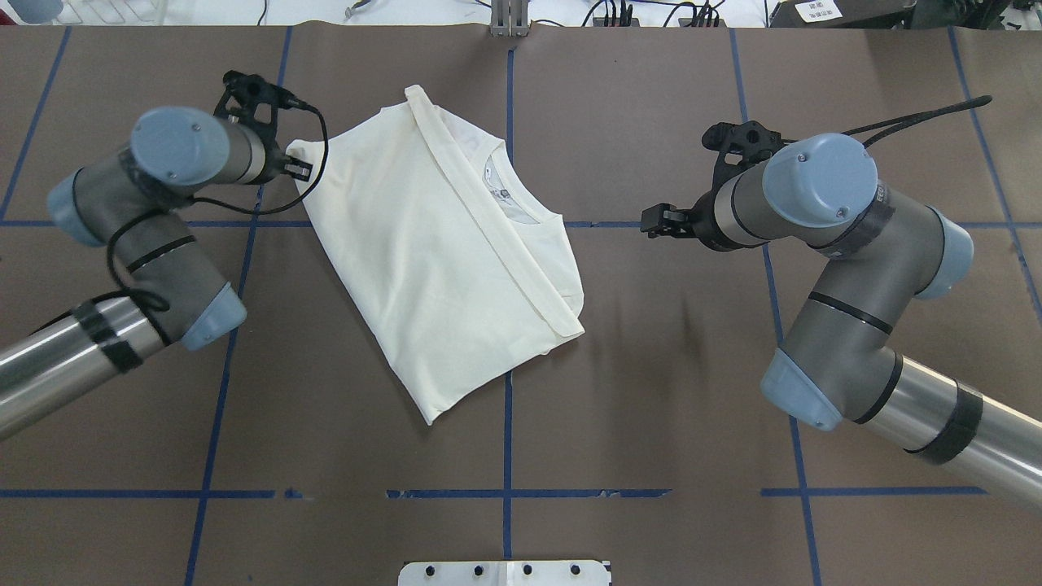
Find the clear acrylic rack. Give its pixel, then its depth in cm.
(82, 12), 116.0 cm
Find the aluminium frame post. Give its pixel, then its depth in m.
(509, 18), 0.990 m
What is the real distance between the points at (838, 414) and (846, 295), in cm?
10.9
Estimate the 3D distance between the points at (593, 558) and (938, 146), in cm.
87.8
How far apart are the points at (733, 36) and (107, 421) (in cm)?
118.0
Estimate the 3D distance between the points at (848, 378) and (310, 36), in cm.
100.1
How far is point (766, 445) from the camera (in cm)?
78.5
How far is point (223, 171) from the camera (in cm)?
60.2
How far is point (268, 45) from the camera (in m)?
1.023
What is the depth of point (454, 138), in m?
0.939
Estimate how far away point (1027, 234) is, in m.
0.899
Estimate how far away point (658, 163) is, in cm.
94.0
